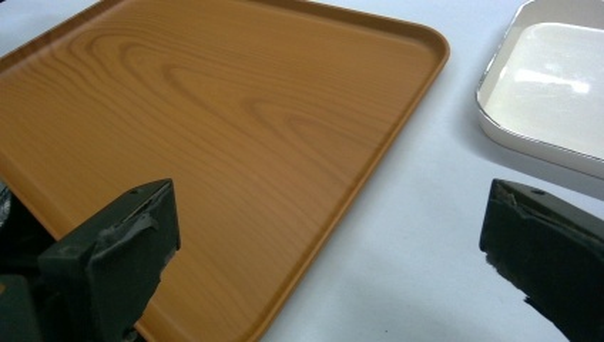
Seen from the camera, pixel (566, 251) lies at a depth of 6.4 centimetres.
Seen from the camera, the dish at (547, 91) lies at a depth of 19.7 centimetres.
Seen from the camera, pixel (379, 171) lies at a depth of 18.2 centimetres.
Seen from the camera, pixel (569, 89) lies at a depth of 19.6 centimetres.
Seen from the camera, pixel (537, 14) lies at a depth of 22.9 centimetres.
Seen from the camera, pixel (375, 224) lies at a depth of 16.4 centimetres.
